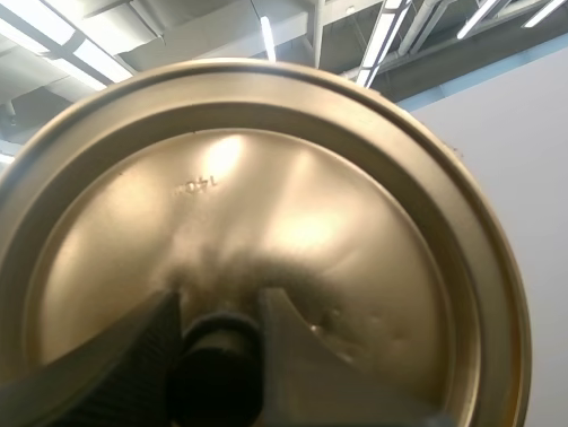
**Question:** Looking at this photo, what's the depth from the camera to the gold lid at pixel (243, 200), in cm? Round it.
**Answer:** ~14 centimeters

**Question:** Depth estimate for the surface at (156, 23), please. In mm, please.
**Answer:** ~2573 millimeters

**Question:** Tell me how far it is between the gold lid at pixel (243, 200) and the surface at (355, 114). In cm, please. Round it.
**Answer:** ~5 centimeters

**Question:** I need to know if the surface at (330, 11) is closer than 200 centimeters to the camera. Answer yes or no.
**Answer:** No

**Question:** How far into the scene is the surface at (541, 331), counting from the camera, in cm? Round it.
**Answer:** ~52 centimeters

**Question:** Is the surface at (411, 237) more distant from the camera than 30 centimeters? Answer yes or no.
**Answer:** No

